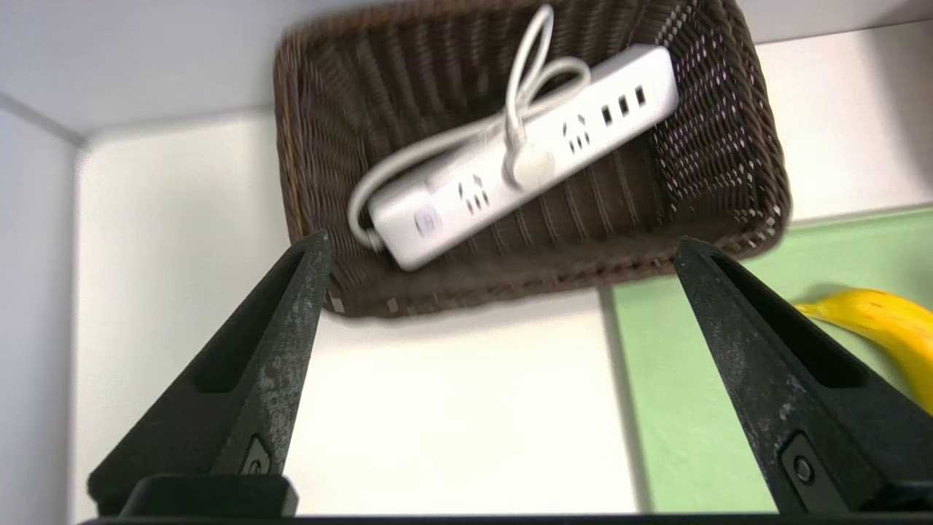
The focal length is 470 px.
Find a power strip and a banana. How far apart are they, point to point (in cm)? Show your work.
Power strip: at (445, 201), depth ≈ 32.4 cm
Banana: at (876, 314), depth ≈ 33.1 cm
Gap in the image plane ≈ 31.6 cm
Depth gap = 33.1 - 32.4 = 0.7 cm
Total distance = √(gap in the image plane² + depth gap²) = √(31.6² + 0.7²) = 31.6 cm
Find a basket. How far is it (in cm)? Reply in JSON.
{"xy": [393, 70], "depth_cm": 34.1}
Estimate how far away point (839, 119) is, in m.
0.397
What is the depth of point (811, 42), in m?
0.412
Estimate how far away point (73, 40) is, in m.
0.305
